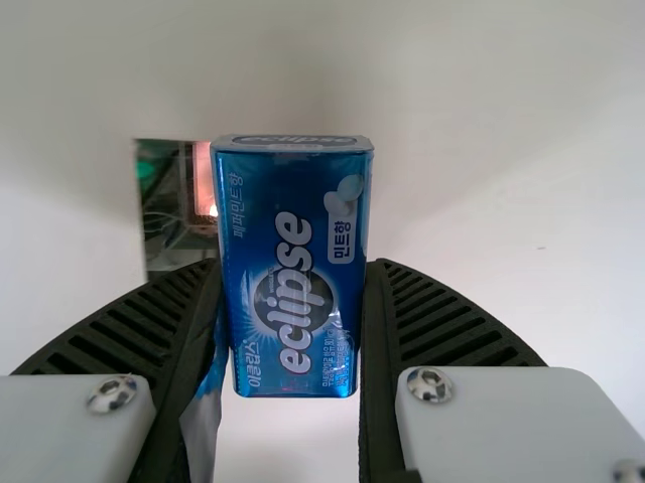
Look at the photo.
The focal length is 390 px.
> will need to grip the whole blue box, how wide is it
a: 0.020m
b: 0.071m
c: 0.132m
d: 0.038m
d
> How long is it, the whole blue box?
a: 0.024m
b: 0.051m
c: 0.076m
d: 0.035m
c
